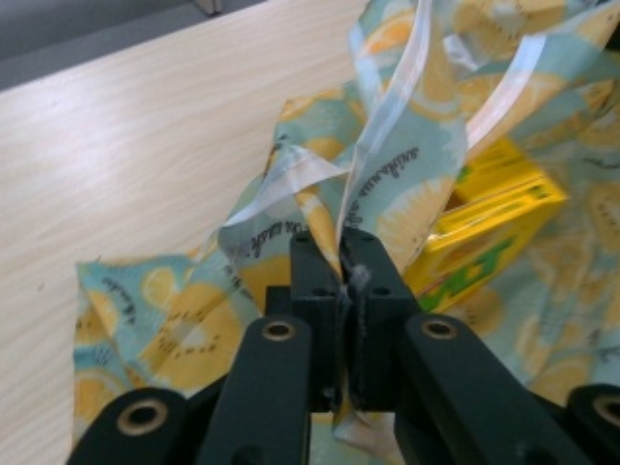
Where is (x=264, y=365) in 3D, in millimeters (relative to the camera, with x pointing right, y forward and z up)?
(-7, 63, -20)

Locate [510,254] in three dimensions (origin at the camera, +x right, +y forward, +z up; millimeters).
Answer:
(88, 187, -10)

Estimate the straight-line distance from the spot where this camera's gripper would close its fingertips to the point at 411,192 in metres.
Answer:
0.03

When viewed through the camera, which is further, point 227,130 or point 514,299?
point 227,130

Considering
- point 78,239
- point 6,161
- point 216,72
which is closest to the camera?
point 78,239

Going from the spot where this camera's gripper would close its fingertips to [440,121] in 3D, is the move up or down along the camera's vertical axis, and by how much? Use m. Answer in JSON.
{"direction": "up", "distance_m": 0.038}

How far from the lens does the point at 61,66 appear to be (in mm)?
1407

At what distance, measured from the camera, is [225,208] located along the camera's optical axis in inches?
11.20

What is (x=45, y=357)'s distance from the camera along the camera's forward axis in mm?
221

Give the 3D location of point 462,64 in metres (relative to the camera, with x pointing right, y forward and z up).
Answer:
(0.060, 0.167, 0.066)

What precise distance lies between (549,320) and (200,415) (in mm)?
194

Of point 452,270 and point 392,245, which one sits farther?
point 452,270

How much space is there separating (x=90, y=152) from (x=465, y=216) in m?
0.27

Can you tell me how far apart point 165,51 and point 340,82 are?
0.537 ft

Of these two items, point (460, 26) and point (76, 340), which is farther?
point (76, 340)

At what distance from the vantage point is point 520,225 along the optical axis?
16.4 cm

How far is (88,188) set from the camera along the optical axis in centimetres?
28.7

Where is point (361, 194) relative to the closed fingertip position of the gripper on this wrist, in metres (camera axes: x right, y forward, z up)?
(0.007, 0.001, 0.018)

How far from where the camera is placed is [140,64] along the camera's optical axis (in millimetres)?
369

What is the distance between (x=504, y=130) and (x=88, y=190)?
0.27 meters

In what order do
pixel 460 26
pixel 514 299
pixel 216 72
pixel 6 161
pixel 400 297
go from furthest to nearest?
pixel 216 72
pixel 6 161
pixel 514 299
pixel 460 26
pixel 400 297

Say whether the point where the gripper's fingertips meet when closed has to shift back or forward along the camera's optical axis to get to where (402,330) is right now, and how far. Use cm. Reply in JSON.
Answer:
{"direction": "back", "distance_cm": 4.0}

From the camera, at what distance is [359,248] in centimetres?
9.6

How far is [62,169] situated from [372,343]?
0.30m

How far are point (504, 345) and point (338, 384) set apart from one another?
0.15 meters

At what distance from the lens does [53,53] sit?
4.739 feet

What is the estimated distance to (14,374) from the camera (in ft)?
0.71
